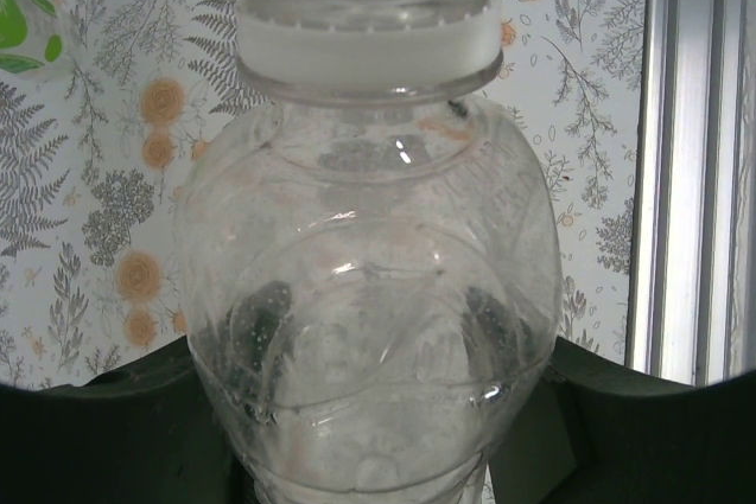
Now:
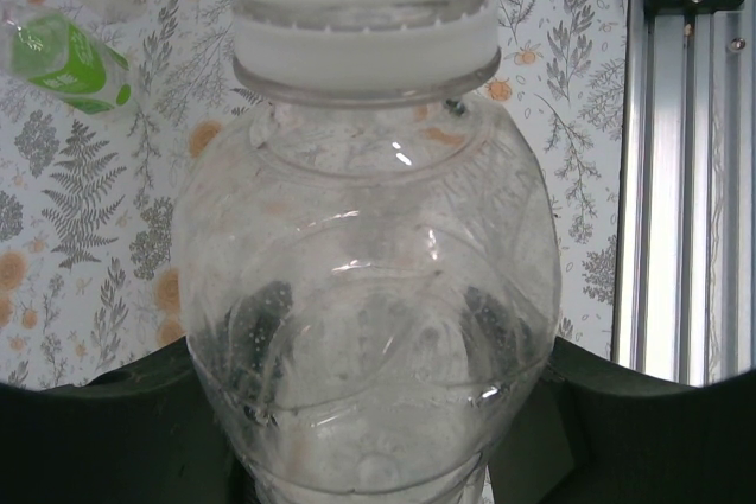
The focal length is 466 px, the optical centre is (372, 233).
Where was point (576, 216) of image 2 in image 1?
[589, 178]
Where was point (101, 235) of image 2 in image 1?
[47, 217]
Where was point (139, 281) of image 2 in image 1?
[97, 268]
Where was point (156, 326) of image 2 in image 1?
[122, 318]
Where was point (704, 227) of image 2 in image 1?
[729, 185]
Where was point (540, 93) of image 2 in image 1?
[548, 35]
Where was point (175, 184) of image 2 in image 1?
[128, 154]
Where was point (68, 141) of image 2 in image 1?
out of view
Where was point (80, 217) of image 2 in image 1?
[19, 197]
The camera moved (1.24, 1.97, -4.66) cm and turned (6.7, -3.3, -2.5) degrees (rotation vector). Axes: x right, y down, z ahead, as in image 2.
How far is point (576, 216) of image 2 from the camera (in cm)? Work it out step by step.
In image 1: (589, 178)
Lens distortion: small
With the camera's turn undone = (589, 178) rotated by (-6.7, 3.3, 2.5) degrees = (622, 242)
Disparity in x = 622 - 576 = 46 px
Pixels from centre = 622 - 372 = 250 px
Depth = (focal length · move right - pixels from centre · move ahead) / disparity = (466 · 1.24 - 250 · (-4.66)) / 46 = (577.84 - (-1165)) / 46 = 1742.84 / 46 = 37.9 cm
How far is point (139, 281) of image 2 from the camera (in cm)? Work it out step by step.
In image 1: (97, 268)
Lens distortion: small
With the camera's turn undone = (97, 268) rotated by (-6.7, 3.3, 2.5) degrees = (126, 310)
Disparity in y = 310 - 281 = 29 px
Pixels from centre = 310 - 233 = 77 px
Depth = (focal length · move down - pixels from centre · move ahead) / disparity = (466 · 1.97 - 77 · (-4.66)) / 29 = (918.02 - (-358.82)) / 29 = 1276.84 / 29 = 44.0 cm
